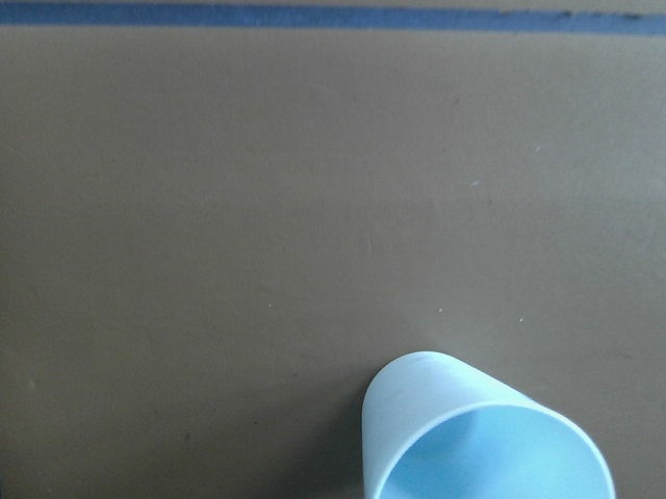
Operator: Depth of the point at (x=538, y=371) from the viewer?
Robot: The point at (x=538, y=371) is at a depth of 23.0 cm.
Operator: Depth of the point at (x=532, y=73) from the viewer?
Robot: The point at (x=532, y=73) is at a depth of 22.0 cm.
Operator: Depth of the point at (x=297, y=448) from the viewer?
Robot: The point at (x=297, y=448) is at a depth of 22.2 cm.
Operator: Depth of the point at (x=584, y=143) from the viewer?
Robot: The point at (x=584, y=143) is at a depth of 22.4 cm.
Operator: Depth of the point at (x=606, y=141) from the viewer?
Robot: The point at (x=606, y=141) is at a depth of 22.5 cm.
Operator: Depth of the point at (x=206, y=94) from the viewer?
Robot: The point at (x=206, y=94) is at a depth of 20.7 cm.
